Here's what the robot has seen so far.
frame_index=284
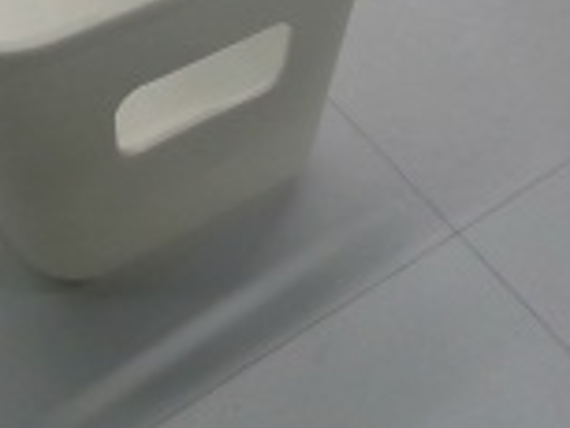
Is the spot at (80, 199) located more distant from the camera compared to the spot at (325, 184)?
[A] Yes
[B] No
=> B
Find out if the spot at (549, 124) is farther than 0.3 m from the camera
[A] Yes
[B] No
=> B
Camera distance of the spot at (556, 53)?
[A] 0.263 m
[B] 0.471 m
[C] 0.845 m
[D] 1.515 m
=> A
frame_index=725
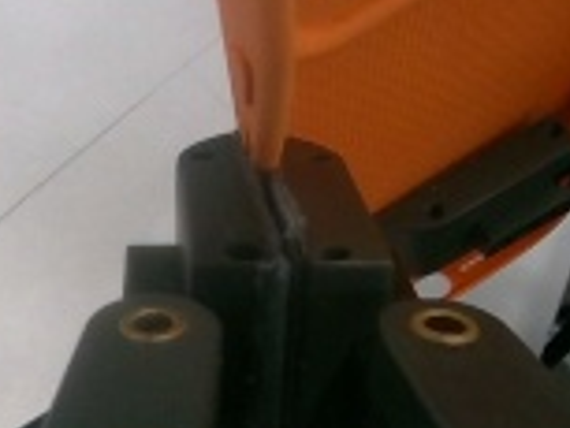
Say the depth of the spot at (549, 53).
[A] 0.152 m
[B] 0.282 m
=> A
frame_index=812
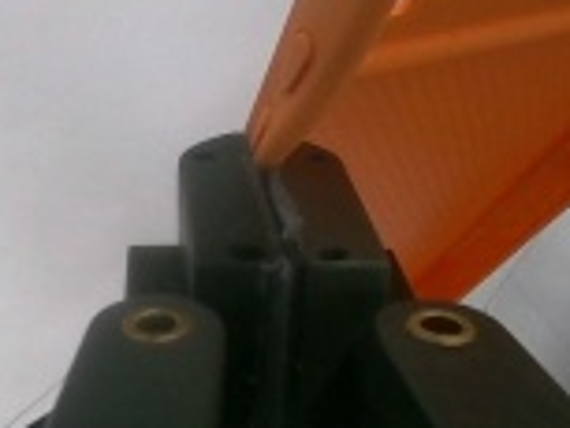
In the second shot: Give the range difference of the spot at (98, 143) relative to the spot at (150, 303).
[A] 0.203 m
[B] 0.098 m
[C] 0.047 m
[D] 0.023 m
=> A
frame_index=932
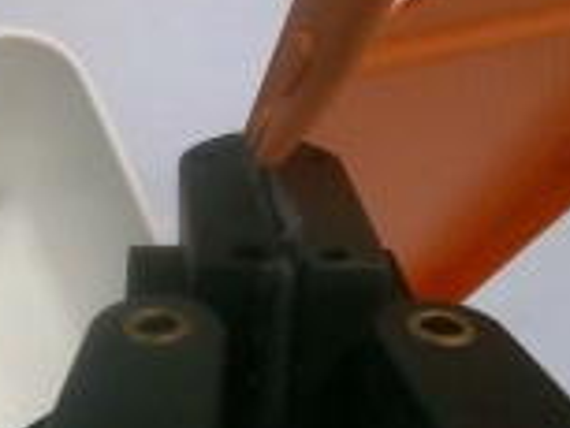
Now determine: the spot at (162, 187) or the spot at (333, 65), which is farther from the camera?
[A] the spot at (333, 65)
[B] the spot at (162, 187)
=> B
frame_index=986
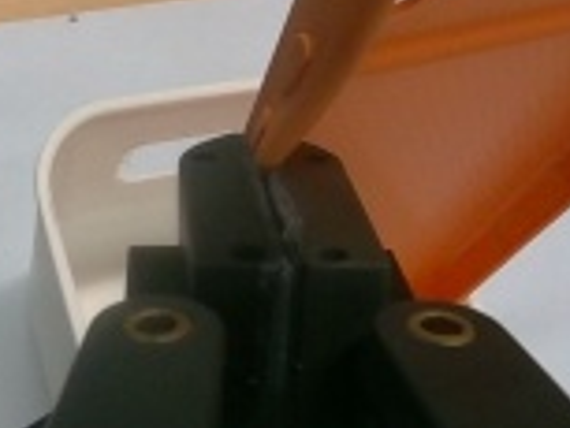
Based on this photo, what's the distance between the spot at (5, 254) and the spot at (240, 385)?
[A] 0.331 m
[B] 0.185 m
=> B
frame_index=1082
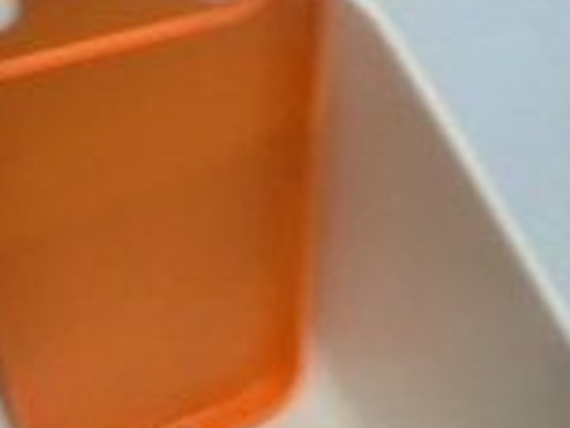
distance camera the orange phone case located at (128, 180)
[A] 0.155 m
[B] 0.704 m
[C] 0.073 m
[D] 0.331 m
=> A
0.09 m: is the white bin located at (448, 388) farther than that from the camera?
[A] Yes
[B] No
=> A
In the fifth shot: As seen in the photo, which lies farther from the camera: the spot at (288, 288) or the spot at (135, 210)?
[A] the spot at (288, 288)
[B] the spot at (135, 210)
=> B
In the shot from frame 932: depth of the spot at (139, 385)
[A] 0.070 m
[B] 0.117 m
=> A
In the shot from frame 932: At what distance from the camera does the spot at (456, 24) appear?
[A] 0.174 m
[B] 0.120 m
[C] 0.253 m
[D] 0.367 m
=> B
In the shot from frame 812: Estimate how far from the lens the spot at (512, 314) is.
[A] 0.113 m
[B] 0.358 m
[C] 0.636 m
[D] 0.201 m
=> B
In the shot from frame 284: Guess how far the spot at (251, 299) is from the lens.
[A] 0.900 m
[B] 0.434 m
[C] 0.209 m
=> C
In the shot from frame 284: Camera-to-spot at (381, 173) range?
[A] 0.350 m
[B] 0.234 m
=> B
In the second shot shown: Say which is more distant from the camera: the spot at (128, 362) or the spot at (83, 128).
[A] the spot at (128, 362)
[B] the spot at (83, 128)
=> B
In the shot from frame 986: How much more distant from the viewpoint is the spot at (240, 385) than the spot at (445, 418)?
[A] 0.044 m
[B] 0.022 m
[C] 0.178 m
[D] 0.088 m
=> B
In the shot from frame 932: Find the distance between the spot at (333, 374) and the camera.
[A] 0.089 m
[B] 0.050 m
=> A
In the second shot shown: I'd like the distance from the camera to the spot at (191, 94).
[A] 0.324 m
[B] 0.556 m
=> A
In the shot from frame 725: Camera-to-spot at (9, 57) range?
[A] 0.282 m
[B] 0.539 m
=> A
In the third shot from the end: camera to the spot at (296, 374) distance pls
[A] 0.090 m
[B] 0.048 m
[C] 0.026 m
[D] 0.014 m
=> A
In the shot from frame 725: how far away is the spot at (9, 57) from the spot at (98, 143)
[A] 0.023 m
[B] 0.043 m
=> B
